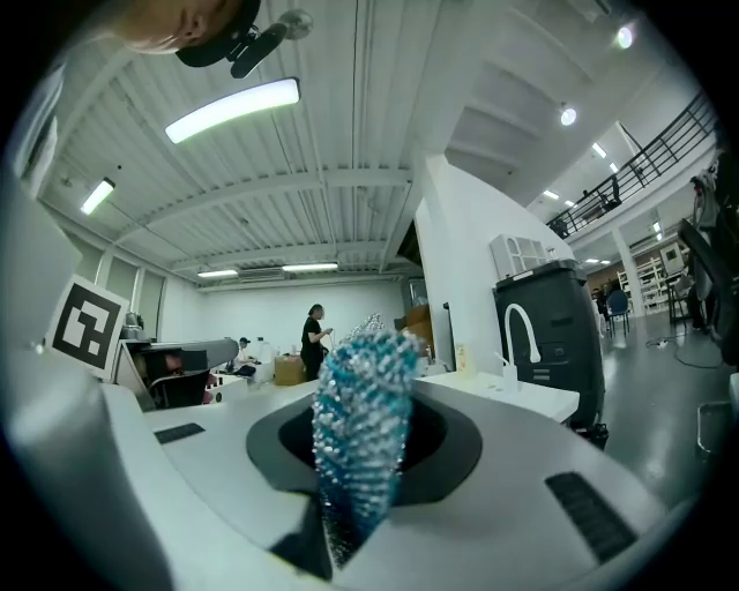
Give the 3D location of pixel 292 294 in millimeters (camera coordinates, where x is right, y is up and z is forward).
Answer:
(-1980, -68, 4286)

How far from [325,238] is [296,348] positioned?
2.71m

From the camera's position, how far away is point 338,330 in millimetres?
4241

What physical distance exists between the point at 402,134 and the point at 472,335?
191.1 centimetres

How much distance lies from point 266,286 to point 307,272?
3.760 ft

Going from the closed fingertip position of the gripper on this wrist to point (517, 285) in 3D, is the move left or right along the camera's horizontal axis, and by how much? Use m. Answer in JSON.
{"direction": "right", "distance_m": 0.927}

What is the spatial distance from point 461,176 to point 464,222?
7.278ft

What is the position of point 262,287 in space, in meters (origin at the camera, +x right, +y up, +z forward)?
(-2.839, 0.114, 4.223)

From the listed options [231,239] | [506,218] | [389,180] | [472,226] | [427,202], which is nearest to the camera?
[472,226]

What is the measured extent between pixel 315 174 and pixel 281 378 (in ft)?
12.62

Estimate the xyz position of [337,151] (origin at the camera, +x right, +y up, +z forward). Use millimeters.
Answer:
(-335, 1484, 1536)

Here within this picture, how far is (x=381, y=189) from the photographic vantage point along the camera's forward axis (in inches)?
83.54

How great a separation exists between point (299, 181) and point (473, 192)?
8.677 feet

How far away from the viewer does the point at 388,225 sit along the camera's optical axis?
287.4cm

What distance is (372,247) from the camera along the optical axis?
335.5 cm

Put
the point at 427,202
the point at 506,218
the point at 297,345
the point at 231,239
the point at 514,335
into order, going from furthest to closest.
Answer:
1. the point at 297,345
2. the point at 231,239
3. the point at 506,218
4. the point at 427,202
5. the point at 514,335

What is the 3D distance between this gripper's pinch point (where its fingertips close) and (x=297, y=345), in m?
4.47

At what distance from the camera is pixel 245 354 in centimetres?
368.7

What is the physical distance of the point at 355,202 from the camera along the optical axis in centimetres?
233.4

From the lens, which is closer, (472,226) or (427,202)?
(472,226)

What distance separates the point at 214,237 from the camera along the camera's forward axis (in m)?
2.57

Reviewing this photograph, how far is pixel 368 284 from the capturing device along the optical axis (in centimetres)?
458.2

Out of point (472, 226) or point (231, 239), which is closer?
point (472, 226)

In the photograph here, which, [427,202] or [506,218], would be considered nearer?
[427,202]

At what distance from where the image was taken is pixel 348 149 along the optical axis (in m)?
1.52

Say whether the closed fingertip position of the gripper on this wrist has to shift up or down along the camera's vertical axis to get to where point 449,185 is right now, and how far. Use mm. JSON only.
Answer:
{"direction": "up", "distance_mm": 943}

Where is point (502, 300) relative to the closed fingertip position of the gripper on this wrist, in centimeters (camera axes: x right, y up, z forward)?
(90.1, -0.3, 89.9)
